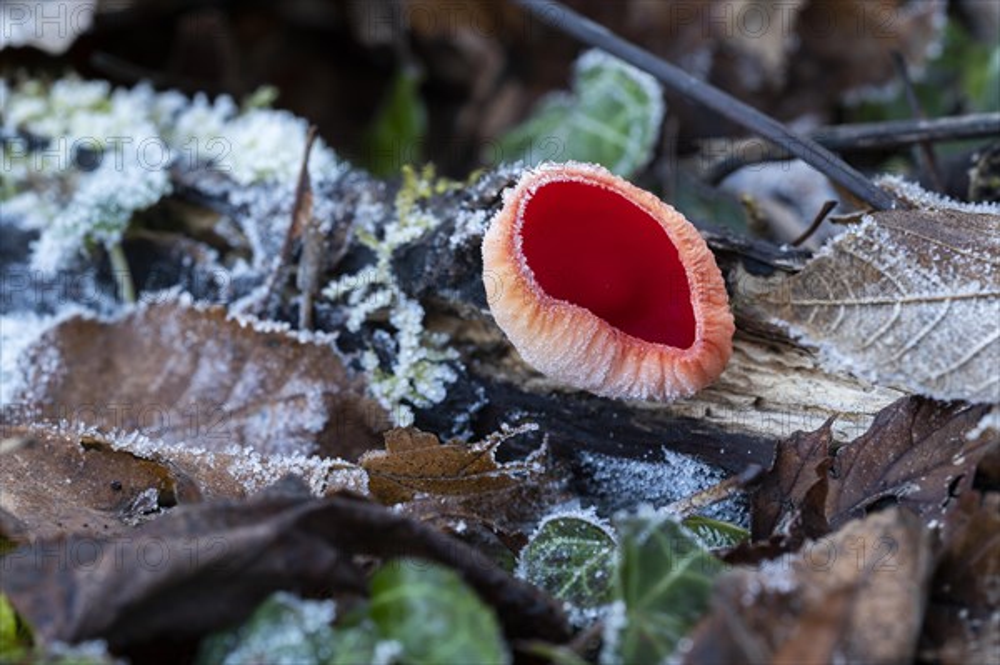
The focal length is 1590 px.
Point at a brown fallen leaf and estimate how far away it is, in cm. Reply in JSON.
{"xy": [200, 382], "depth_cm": 20.7}
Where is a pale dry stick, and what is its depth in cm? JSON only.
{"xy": [292, 227], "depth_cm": 21.1}
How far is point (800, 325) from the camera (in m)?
0.185
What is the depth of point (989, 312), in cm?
17.4
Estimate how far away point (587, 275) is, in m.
0.189
